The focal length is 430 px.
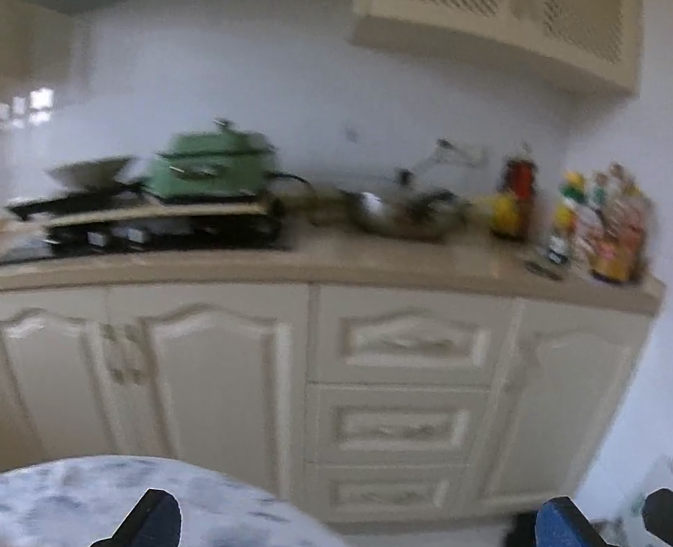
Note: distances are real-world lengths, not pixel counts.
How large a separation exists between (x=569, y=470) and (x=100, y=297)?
1386 millimetres

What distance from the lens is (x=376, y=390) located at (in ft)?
3.17

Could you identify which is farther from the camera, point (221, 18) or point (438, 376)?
point (221, 18)

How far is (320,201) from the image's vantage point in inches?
48.25

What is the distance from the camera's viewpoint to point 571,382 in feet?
3.30

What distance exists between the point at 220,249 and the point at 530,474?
106.6 cm

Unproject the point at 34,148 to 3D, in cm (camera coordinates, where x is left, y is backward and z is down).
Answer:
(104.1, -122.9, -50.8)

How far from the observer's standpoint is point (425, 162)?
1364 mm

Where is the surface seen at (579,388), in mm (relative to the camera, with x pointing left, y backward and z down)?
(-651, -1016, 278)

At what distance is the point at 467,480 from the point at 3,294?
1316 millimetres

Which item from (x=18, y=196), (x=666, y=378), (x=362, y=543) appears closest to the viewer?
(x=666, y=378)

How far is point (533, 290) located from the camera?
89.8cm

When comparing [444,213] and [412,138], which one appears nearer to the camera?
[444,213]

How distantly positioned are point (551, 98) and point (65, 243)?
5.021 ft

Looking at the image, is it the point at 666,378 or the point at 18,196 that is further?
the point at 18,196

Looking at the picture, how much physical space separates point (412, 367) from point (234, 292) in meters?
0.42

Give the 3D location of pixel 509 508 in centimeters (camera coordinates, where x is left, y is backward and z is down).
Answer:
(-55.5, -116.2, 72.3)

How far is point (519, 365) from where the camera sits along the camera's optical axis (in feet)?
3.20

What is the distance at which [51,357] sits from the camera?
0.87 metres

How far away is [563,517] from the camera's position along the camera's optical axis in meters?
0.09

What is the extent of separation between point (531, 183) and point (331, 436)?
2.983 feet

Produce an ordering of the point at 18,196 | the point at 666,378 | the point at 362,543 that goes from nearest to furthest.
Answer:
the point at 666,378 → the point at 362,543 → the point at 18,196

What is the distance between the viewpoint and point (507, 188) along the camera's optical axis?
1.22 meters
